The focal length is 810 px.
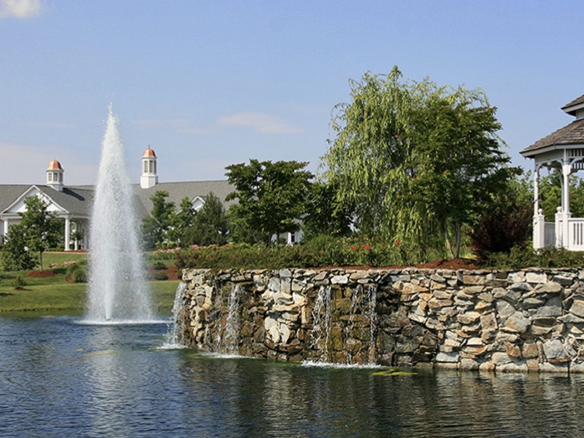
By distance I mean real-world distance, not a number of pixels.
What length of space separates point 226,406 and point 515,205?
451 inches

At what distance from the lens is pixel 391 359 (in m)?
18.7

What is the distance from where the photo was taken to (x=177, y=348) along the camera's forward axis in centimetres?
2289

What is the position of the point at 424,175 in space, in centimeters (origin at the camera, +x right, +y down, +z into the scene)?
(368, -121, 2235)

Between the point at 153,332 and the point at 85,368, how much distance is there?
7.74 metres

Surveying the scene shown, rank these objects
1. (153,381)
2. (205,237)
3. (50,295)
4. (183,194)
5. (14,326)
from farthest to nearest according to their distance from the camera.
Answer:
(183,194), (205,237), (50,295), (14,326), (153,381)

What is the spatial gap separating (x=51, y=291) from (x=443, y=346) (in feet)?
84.3

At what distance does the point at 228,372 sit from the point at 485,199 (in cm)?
889

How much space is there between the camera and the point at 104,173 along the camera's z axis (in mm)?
32459

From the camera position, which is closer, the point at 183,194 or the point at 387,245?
the point at 387,245

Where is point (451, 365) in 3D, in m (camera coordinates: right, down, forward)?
(3.63, 3.32, 18.23)

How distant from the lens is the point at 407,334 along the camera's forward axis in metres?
18.6

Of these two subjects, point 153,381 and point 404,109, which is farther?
point 404,109

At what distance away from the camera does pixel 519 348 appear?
1775 centimetres

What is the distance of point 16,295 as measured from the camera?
123ft

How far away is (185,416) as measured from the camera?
45.8 feet

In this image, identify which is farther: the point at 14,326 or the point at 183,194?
the point at 183,194

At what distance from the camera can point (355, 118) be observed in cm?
3128

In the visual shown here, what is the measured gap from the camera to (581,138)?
2156cm

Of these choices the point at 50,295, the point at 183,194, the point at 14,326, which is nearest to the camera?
the point at 14,326

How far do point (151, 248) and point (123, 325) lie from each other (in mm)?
34858

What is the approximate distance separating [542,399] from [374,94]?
18.4 meters

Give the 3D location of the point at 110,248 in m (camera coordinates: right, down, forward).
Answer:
(-7.24, 1.19, 32.70)
